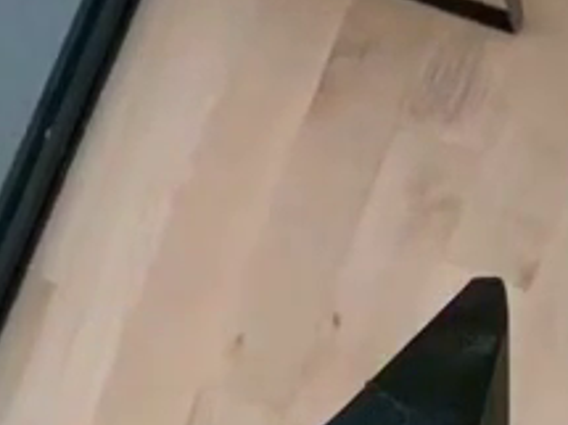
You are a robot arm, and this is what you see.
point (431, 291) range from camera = 43.0 cm
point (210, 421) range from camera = 46.2 cm
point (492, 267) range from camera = 42.1 cm
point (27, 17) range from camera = 149.6 cm
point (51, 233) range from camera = 49.7 cm
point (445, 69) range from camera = 43.6 cm
